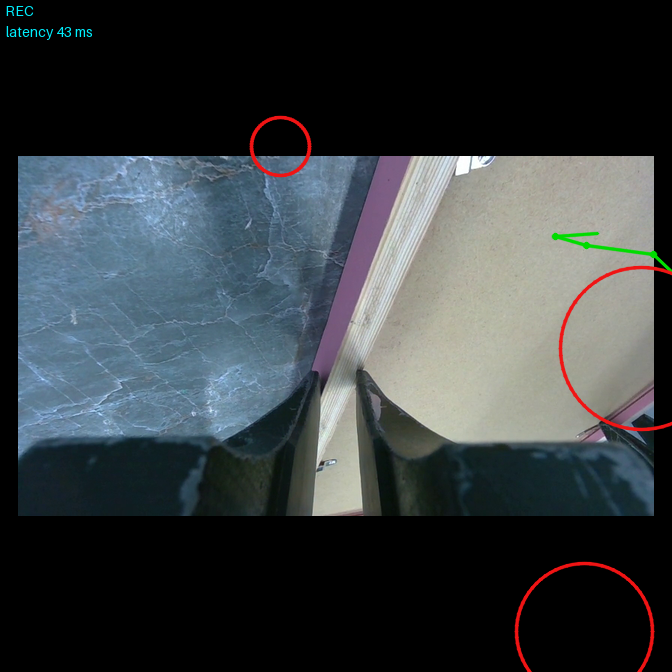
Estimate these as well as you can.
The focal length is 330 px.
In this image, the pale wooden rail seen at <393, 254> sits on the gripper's right.
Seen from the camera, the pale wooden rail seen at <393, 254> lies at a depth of 11.5 cm.
